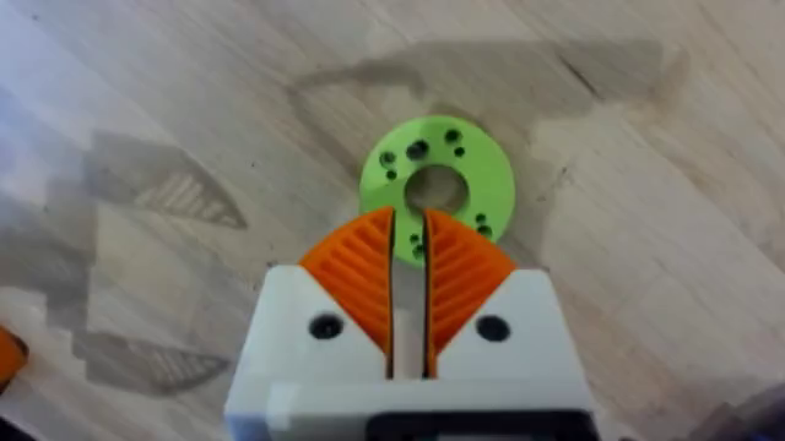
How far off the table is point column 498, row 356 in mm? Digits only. 187
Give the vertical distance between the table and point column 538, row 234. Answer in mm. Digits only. 0
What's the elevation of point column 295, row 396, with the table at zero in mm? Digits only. 199
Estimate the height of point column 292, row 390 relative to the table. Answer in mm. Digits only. 197
